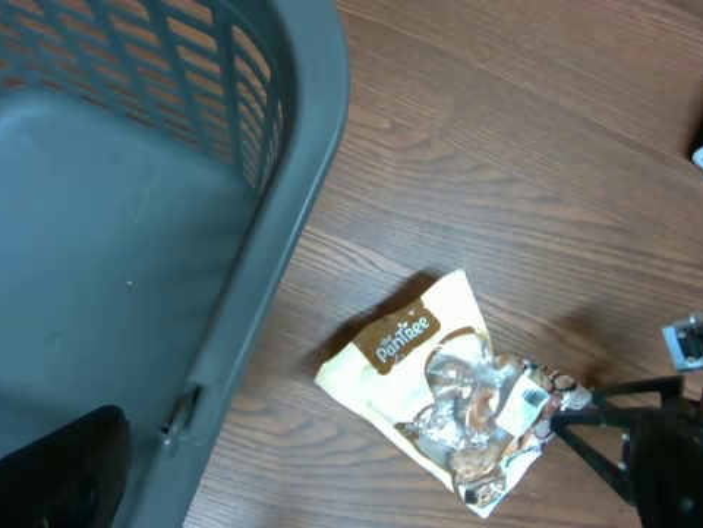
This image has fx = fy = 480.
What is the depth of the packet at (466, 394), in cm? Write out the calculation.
True size: about 19.6 cm
Edge pixels: (382, 320), (537, 457)
Size in the image = sqrt((537 - 382)^2 + (457 - 320)^2) = 207 px
Depth = focal length * true size / size in the image = 480 * 19.6 / 207 = 45.4 cm
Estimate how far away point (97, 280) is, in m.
0.391
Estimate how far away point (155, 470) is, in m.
0.151
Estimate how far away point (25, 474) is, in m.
0.068
